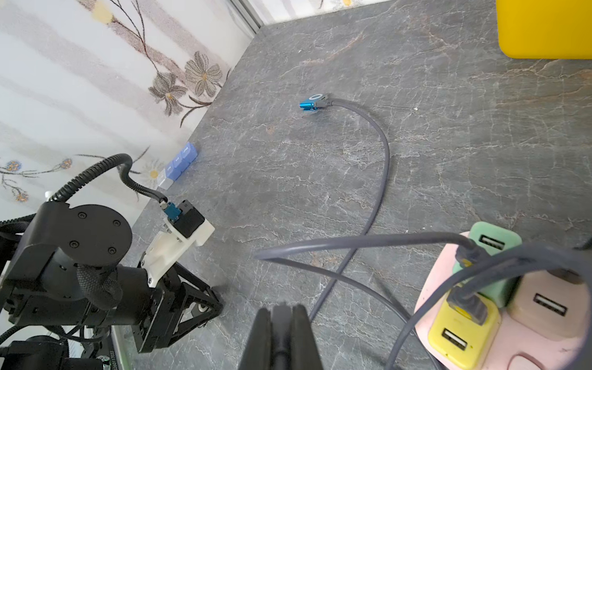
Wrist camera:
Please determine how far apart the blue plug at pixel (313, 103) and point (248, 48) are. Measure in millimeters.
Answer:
395 mm
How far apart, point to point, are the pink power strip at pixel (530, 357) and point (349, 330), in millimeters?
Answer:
134 mm
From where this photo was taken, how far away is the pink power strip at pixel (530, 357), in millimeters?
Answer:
177 mm
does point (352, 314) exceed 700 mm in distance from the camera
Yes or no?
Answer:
no
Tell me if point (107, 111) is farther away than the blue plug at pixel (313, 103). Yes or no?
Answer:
yes
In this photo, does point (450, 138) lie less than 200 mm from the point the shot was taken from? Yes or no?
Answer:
no
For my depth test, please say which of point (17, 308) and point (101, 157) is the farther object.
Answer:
point (101, 157)
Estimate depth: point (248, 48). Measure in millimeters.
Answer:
698 mm
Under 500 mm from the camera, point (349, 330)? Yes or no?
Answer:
yes
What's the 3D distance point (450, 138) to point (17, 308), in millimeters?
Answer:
436 mm
